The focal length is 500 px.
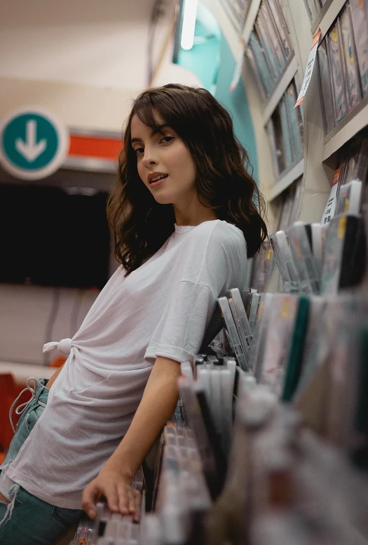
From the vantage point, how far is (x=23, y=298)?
3971mm

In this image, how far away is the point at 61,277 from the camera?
3.87m

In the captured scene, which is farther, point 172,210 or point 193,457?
point 172,210

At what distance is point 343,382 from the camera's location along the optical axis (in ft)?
1.44

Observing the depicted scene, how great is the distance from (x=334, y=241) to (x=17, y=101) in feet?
12.2

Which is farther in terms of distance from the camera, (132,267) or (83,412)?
(132,267)

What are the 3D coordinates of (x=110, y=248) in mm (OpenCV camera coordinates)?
(-573, -188, 3904)

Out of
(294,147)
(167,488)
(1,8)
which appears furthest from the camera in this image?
(1,8)

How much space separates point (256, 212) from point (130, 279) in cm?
37

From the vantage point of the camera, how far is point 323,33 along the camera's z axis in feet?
4.20

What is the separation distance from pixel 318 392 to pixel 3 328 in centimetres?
381

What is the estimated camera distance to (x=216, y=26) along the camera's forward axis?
3.02 metres

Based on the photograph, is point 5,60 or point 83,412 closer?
point 83,412

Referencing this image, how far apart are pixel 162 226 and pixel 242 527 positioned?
3.35 ft

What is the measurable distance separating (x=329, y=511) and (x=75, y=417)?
773 millimetres

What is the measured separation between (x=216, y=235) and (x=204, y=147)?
1.08ft

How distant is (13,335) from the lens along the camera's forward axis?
3943mm

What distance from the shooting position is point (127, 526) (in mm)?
701

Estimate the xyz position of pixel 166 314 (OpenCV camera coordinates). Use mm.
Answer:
(-35, 83, 1002)

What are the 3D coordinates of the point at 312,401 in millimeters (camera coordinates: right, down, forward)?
(124, 125, 483)

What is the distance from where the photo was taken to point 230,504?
1.58ft

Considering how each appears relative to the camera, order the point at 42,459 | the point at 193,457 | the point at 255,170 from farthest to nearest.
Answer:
the point at 255,170 > the point at 42,459 > the point at 193,457

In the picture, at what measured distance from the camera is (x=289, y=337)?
1.81 feet
